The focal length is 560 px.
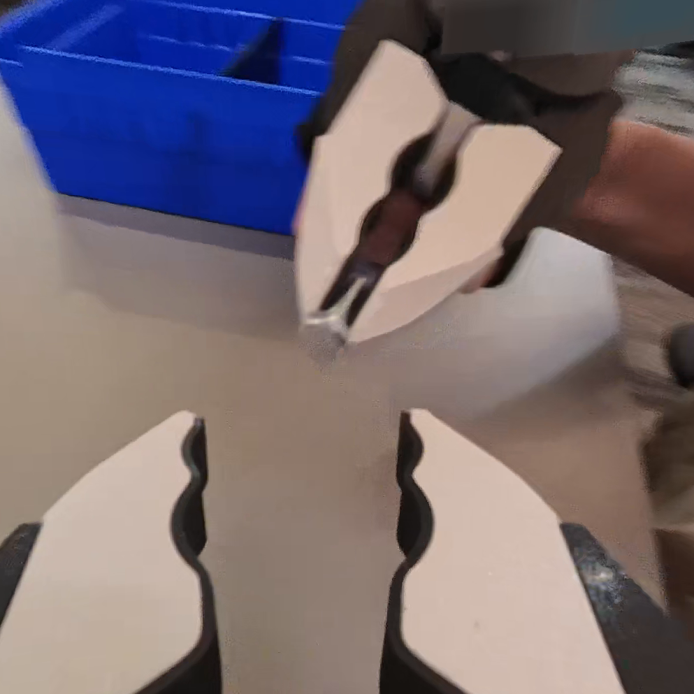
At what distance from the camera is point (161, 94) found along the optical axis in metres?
0.38

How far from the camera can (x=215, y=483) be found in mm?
270

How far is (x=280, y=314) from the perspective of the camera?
37.4cm

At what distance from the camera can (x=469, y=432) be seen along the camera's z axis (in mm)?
312

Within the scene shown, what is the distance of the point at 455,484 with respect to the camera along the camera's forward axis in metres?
0.10

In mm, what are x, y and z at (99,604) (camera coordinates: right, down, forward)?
(-34, 36, 69)

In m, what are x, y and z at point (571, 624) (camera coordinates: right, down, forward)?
(0.030, 0.038, 0.071)

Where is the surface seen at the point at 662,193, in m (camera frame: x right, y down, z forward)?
(0.161, -0.071, 0.327)

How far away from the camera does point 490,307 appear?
0.40 meters

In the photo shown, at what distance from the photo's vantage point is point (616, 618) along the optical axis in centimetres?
7.2

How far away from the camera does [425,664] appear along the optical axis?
0.207 ft

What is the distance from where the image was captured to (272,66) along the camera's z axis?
540 mm
